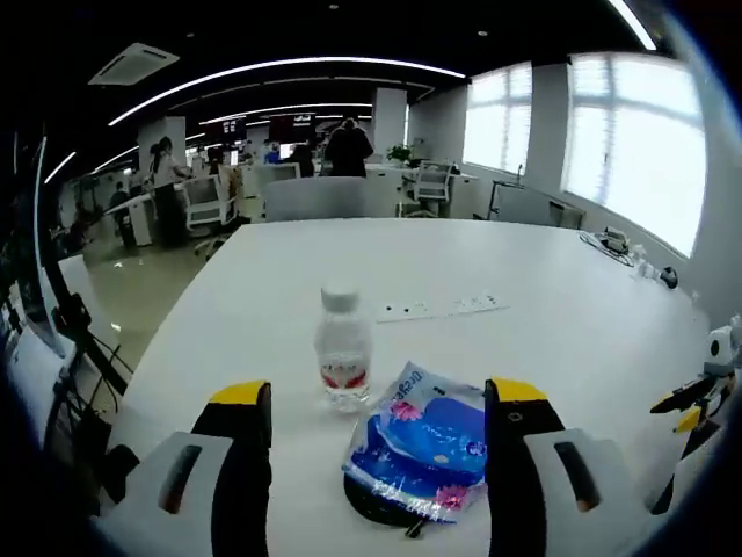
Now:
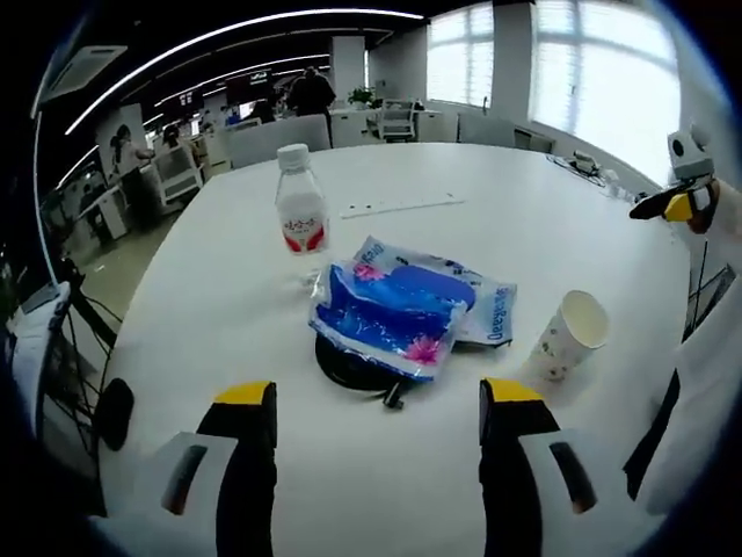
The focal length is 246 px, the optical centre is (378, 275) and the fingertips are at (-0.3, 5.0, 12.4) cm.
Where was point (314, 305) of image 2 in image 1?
[350, 452]
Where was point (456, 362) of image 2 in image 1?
[478, 502]
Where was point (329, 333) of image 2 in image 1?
[362, 477]
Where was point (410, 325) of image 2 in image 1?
[441, 475]
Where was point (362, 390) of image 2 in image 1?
[387, 524]
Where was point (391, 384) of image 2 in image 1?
[415, 521]
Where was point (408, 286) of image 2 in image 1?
[442, 428]
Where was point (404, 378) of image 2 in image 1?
[428, 520]
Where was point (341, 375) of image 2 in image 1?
[369, 511]
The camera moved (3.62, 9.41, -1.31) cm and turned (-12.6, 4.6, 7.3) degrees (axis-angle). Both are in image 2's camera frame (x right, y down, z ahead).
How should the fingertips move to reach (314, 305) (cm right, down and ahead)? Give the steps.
In image 1: (350, 452)
Lens distortion: too large to triangulate
Depth by eye ≈ 22.5 cm
Right of the camera ≈ -6.0 cm
Down from the camera ≈ 2.8 cm
Offset = (right, down, depth) - fingertips = (-6.0, 2.8, 22.5) - (-0.3, 5.0, 12.4) = (-5.7, -2.2, 10.1) cm
Would the fingertips close on that exact spot? no
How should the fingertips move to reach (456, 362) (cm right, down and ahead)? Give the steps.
In image 1: (478, 502)
Lens distortion: too large to triangulate
Depth by eye ≈ 23.1 cm
Right of the camera ≈ 8.0 cm
Down from the camera ≈ 8.9 cm
Offset = (right, down, depth) - fingertips = (8.0, 8.9, 23.1) - (-0.3, 5.0, 12.4) = (8.3, 3.9, 10.7) cm
Would the fingertips close on that exact spot? no
